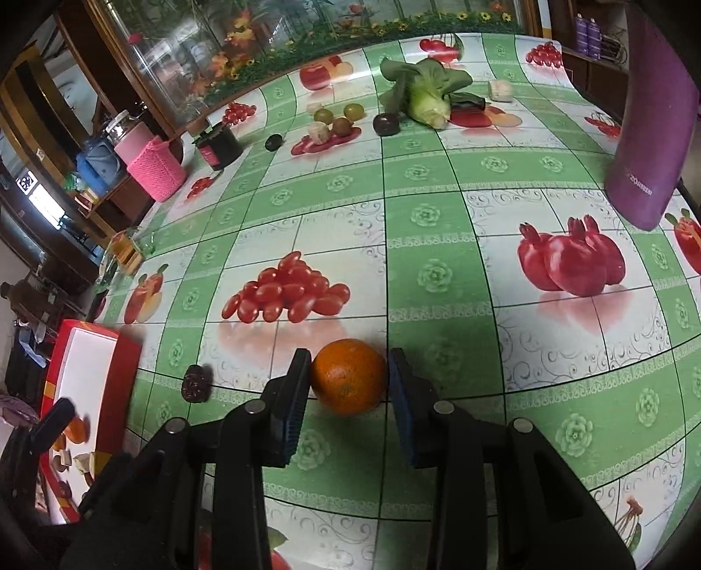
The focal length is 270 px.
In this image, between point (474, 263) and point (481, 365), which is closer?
point (481, 365)

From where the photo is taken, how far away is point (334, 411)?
0.111 m

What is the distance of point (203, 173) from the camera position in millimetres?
366

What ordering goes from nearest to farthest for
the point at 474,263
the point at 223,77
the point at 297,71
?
1. the point at 474,263
2. the point at 297,71
3. the point at 223,77

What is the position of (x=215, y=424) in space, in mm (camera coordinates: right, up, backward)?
(-44, -45, -73)

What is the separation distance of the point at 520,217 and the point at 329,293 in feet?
0.447

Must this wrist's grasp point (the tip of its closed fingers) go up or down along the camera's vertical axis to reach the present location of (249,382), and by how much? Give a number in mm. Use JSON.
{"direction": "down", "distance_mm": 19}

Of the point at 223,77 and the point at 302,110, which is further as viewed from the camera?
the point at 223,77

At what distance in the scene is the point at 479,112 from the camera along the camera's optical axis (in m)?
0.232

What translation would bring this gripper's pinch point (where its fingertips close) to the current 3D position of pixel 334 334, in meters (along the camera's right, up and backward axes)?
(-0.009, 0.011, -0.018)

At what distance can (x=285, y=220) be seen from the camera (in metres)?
0.215

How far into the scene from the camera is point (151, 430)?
0.148 metres

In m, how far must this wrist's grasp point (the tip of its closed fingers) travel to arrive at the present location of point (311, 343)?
0.029

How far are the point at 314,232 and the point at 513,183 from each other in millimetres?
157

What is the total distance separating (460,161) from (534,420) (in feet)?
0.640

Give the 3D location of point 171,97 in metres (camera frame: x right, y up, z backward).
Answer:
(-0.886, 0.963, -0.870)

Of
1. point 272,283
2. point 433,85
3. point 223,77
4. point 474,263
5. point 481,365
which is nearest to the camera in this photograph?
point 481,365

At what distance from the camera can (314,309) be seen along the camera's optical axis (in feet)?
0.522

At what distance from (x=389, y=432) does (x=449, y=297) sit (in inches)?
2.98

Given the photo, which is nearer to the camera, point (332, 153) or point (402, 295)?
point (402, 295)

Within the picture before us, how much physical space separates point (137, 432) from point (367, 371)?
0.208 m

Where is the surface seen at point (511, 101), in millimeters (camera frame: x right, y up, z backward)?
(210, 239, -234)

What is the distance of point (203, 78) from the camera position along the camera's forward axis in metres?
0.816

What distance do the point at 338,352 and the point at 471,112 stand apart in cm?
29.7

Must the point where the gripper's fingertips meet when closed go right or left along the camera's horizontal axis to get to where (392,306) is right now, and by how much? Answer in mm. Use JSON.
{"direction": "right", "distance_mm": 23}

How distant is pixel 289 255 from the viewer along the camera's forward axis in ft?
0.619

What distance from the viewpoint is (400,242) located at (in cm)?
16.6
